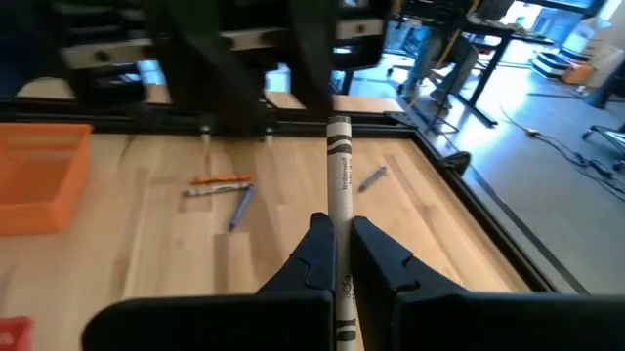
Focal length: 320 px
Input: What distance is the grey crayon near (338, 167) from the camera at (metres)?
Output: 0.107
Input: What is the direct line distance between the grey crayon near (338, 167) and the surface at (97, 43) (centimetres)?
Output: 13.6
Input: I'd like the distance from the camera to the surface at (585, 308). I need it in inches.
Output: 1.4
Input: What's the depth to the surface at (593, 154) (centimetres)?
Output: 282.9
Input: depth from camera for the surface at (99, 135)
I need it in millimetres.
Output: 502
